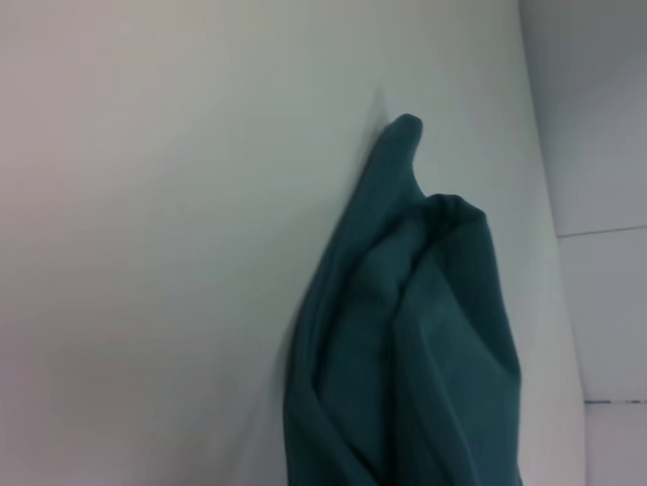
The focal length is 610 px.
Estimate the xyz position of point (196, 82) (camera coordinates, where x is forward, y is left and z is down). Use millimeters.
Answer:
(162, 31, -43)

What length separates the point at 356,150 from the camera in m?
0.259

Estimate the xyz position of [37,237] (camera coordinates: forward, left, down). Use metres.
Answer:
(0.113, 0.051, -0.002)

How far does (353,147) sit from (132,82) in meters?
0.129

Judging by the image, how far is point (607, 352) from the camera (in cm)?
107.3

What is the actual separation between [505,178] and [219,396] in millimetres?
500

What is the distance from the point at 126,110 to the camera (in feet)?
0.451

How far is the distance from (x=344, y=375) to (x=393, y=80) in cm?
17.1

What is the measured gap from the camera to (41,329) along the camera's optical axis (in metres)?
0.112

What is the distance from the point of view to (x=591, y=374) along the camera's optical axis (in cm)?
111.1

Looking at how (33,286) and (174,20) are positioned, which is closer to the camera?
(33,286)

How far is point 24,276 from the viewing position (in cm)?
11.0

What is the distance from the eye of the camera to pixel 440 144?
0.384 meters

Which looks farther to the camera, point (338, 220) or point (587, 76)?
point (587, 76)

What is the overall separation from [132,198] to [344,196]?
0.118m

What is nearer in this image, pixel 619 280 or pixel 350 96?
pixel 350 96

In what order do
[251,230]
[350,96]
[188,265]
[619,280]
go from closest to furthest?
[188,265], [251,230], [350,96], [619,280]

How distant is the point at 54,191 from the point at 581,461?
3.447 ft

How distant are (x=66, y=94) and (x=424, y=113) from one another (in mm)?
264

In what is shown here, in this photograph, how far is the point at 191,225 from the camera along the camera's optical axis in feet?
0.504

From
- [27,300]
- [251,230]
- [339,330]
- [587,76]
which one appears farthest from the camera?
[587,76]

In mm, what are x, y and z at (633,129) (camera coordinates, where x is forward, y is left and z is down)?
(836, -425, -159)

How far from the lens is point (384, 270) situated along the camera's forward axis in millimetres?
225
